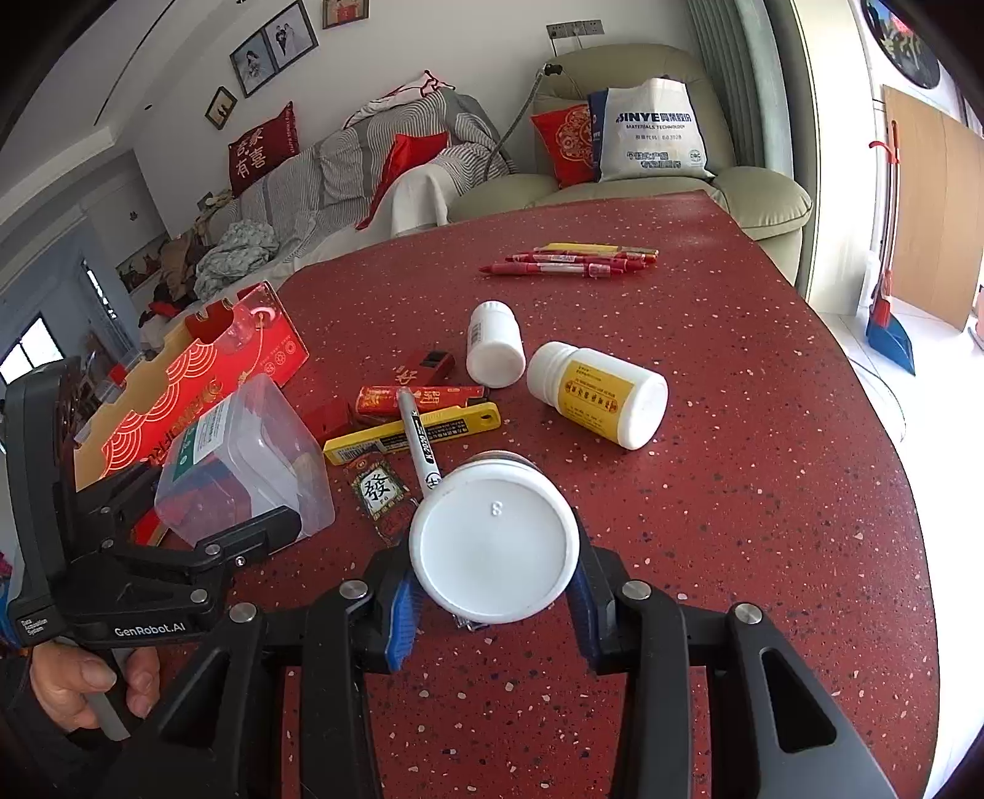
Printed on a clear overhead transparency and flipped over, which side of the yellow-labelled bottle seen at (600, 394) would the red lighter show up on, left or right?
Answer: Right
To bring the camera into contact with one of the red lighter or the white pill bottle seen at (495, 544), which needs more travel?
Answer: The red lighter
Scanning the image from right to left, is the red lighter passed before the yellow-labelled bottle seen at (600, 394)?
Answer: No
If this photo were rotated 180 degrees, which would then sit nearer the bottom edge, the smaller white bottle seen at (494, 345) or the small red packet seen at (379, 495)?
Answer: The smaller white bottle
